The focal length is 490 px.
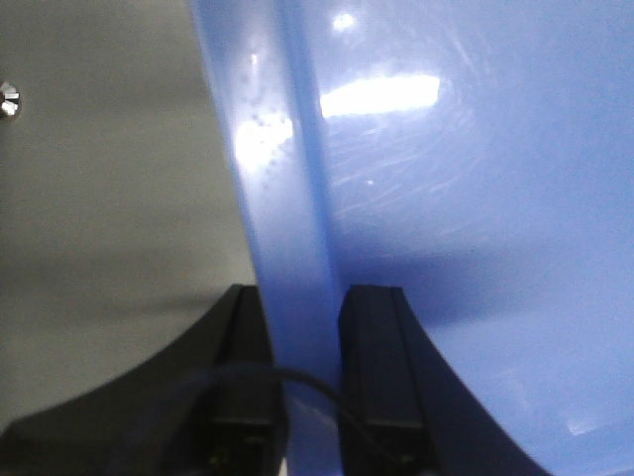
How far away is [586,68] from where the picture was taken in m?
0.126

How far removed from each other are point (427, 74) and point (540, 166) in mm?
40

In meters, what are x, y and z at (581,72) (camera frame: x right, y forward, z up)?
(0.071, 0.126, 0.037)

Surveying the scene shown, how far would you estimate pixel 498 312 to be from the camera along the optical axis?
142 mm

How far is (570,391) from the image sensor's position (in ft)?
0.498

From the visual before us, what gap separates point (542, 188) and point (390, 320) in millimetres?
66

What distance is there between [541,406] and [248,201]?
0.398 feet

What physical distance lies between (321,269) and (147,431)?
44 mm

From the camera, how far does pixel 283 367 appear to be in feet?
0.299

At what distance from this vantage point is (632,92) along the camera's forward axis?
12.4 centimetres

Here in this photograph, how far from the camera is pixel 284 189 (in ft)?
0.296

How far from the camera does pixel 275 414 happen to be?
8.0 cm

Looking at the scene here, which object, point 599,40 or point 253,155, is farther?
point 599,40

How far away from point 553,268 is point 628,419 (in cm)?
6.1

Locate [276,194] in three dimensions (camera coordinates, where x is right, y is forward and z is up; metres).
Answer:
(-0.005, 0.090, 0.004)

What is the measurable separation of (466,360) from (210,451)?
0.094 metres

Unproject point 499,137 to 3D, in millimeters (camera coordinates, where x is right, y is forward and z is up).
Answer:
(51, 128, 21)

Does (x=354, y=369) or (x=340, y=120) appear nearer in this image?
(x=354, y=369)

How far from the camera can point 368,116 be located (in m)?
0.125

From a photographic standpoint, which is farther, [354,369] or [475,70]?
[475,70]

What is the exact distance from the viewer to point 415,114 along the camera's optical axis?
12.6 centimetres
